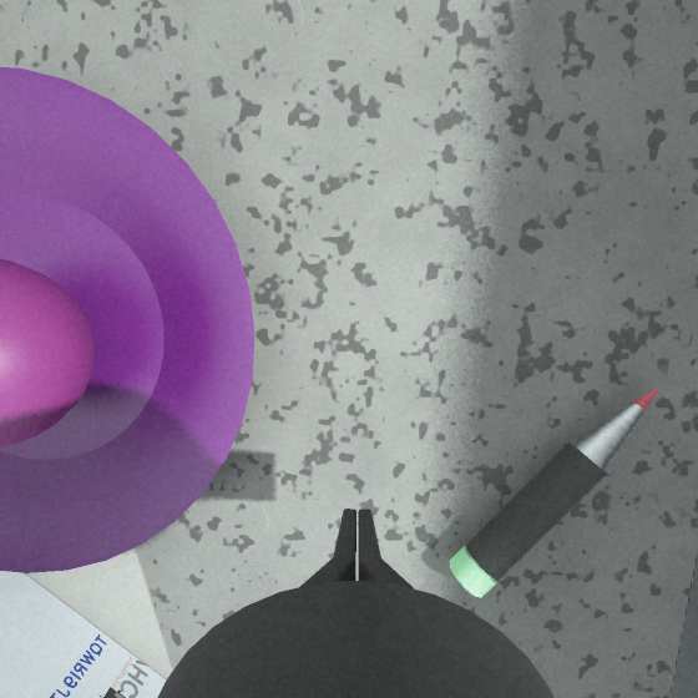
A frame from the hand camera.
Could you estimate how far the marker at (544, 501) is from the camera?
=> 185 mm from the camera.
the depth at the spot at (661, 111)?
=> The camera is 182 mm from the spot at (661, 111).
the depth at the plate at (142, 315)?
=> Roughly 193 mm from the viewpoint.
